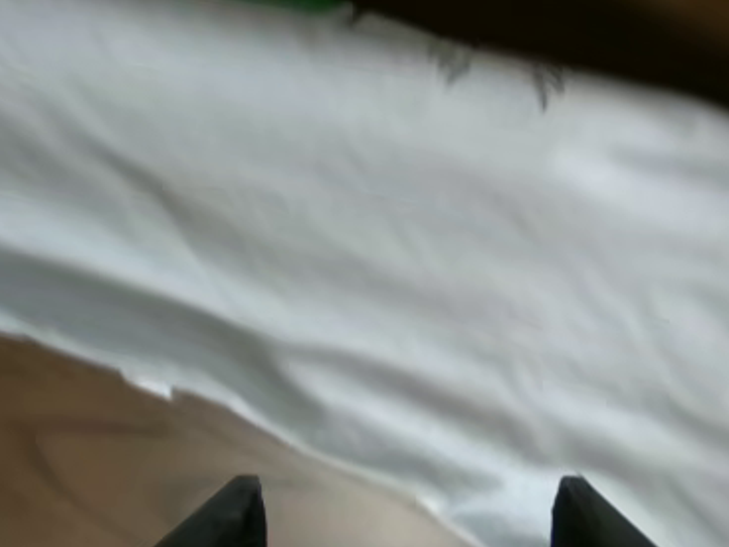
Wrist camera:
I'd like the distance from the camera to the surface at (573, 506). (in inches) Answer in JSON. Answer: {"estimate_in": 3.3}
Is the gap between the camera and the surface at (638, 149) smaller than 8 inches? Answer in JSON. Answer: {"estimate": false}
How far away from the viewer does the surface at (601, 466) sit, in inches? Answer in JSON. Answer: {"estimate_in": 11.1}
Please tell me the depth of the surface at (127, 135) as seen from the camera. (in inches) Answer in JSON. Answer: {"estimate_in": 13.2}
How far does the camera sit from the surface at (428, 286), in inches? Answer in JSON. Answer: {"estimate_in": 11.7}
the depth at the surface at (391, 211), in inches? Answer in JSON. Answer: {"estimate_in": 11.7}
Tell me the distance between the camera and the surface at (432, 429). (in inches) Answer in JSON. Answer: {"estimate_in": 12.1}
